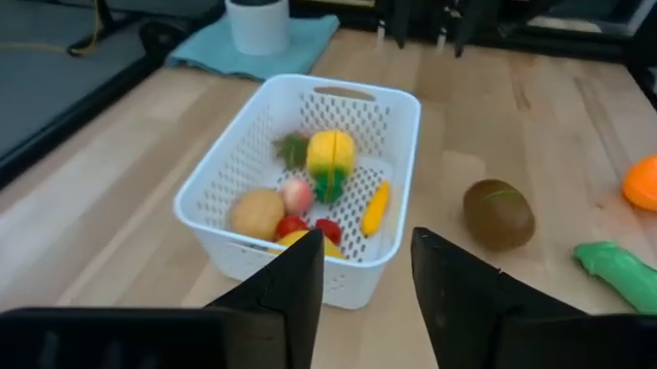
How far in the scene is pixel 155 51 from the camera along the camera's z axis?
51.6 cm

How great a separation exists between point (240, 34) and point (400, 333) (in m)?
0.473

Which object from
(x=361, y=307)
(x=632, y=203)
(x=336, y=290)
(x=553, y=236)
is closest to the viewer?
(x=336, y=290)

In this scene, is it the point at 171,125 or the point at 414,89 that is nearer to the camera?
the point at 171,125

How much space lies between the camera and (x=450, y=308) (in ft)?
0.234

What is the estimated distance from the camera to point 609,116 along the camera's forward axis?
441 mm

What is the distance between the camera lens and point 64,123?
38.8cm

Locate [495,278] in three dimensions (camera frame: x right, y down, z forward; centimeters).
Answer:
(3.5, 2.0, 7.0)

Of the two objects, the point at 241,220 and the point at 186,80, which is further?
the point at 186,80

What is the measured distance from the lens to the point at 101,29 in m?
2.424

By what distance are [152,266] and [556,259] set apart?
34.3 centimetres

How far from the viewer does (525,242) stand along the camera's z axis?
27.2 cm

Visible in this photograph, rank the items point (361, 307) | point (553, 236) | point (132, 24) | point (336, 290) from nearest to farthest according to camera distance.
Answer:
1. point (336, 290)
2. point (361, 307)
3. point (553, 236)
4. point (132, 24)

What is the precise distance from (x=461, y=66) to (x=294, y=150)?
1.126 ft

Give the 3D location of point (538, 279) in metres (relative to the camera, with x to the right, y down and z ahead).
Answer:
(0.174, 0.079, 0.273)

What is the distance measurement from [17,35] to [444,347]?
339.8 centimetres

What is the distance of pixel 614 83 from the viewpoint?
50.3cm

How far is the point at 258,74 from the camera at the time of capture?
0.482m

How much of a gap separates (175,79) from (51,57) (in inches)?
95.09

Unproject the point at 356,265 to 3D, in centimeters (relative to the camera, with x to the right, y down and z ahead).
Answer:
(1.5, 4.4, 18.4)

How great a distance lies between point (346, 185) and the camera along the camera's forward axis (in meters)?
0.339

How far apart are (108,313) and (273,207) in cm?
24.4

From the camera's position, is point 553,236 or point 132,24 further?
point 132,24
